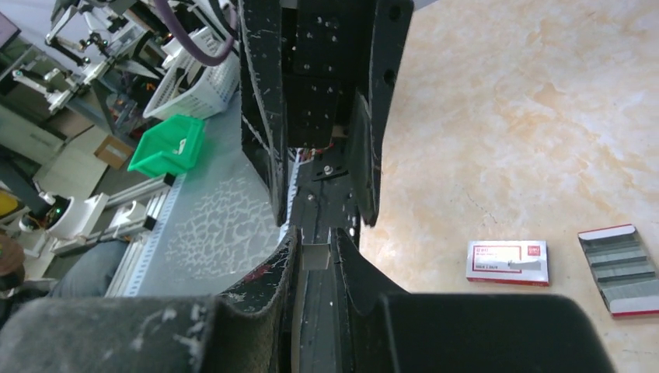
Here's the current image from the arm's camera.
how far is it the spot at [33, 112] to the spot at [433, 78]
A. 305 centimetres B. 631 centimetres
B.
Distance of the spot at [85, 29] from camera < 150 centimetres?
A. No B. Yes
A.
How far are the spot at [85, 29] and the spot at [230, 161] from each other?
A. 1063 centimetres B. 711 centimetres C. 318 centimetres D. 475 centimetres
C.
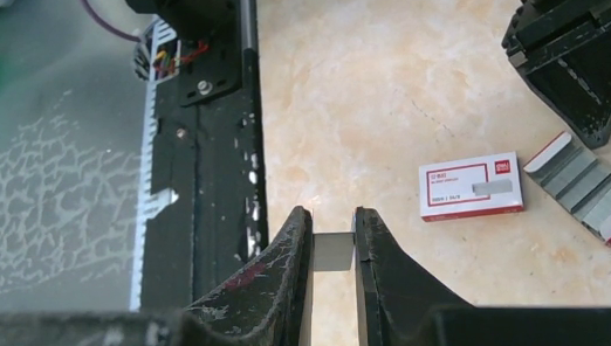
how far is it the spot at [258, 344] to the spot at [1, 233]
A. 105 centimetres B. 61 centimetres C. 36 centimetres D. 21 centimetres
B.
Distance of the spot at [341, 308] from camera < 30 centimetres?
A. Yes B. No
B.
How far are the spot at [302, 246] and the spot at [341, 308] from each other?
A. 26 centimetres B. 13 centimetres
A.
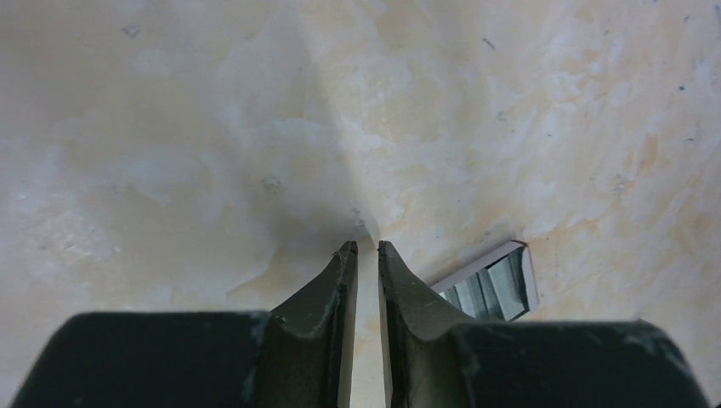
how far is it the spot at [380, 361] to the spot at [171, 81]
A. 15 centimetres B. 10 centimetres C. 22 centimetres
A.
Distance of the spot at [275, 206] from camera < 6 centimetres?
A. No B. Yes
A.
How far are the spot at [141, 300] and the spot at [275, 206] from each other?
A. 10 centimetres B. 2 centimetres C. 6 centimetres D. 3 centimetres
C.
